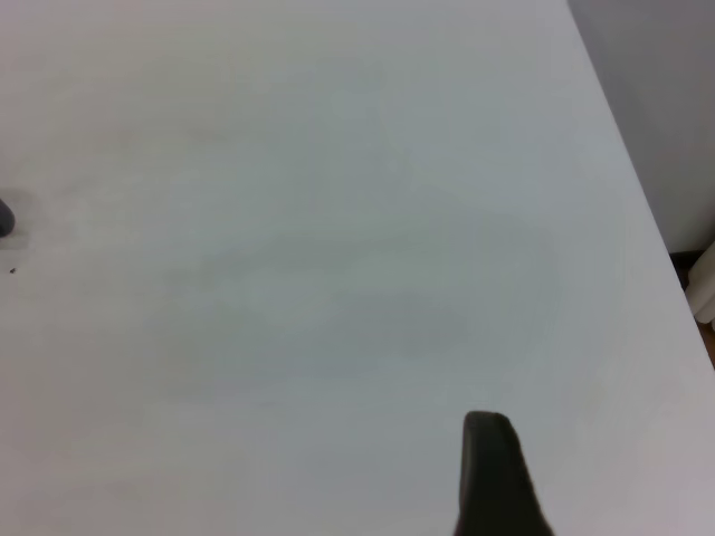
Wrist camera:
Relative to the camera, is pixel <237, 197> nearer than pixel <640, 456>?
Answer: nope
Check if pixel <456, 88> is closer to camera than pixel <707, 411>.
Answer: nope
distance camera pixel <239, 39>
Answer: 650 millimeters
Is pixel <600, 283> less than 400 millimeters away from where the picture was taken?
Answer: nope
